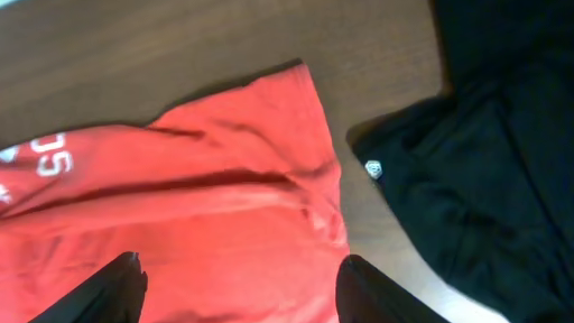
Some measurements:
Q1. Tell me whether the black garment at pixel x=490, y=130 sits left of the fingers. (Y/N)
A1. N

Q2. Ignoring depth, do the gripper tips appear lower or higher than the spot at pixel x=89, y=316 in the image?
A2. In the image, the gripper tips appear higher than the spot at pixel x=89, y=316.

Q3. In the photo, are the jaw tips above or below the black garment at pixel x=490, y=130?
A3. The jaw tips appear below the black garment at pixel x=490, y=130 in the photo.

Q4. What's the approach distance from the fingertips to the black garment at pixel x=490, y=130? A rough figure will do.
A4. 10 in in the pointing direction.

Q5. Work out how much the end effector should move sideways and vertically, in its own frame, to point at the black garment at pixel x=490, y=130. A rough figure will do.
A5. Shift 10 in to the right and 3 in down.

